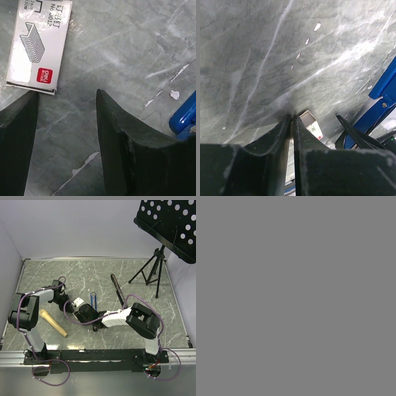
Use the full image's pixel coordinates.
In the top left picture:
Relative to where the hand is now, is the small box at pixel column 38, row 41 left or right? Left.
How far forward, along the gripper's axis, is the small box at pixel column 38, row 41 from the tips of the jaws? 0.9 inches.
